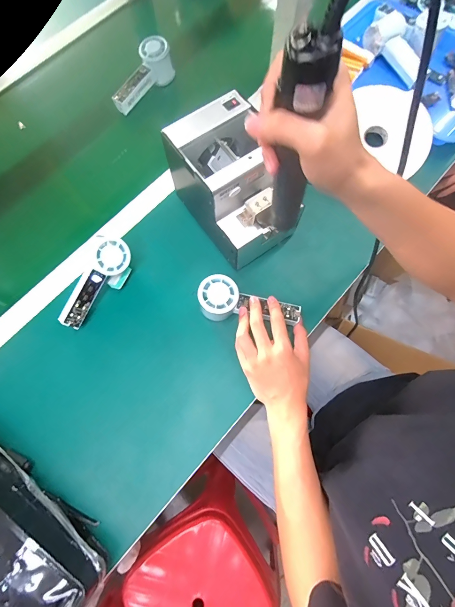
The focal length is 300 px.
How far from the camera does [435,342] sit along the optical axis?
107.1 centimetres

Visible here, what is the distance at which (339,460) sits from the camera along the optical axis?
0.403 m

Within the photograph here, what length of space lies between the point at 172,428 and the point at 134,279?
0.241m

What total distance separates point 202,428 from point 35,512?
0.726 ft

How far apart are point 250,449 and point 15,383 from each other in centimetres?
41.7

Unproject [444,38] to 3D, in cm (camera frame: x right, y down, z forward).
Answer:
(43.8, -53.2, 62.0)

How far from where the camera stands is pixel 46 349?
0.459 meters

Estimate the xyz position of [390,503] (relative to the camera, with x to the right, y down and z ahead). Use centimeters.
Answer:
(16.0, 19.6, 29.3)

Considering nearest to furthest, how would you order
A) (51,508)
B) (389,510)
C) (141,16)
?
(389,510), (51,508), (141,16)

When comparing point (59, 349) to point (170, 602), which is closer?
point (59, 349)

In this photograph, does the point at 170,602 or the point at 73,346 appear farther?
the point at 170,602

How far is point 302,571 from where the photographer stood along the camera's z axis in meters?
0.336

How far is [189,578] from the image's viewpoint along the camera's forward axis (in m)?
0.617

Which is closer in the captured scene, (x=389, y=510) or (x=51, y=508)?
(x=389, y=510)

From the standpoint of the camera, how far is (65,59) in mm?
871

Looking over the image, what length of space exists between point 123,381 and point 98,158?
926 millimetres

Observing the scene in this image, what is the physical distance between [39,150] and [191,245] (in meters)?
0.890

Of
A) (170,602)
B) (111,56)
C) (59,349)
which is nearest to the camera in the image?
(59,349)

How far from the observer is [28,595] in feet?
1.104

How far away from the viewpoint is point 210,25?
1.313 m

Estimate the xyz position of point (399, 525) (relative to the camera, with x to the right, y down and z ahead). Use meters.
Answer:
(0.154, 0.198, 0.266)

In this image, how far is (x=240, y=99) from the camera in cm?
41.8

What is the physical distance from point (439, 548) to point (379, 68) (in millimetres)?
793
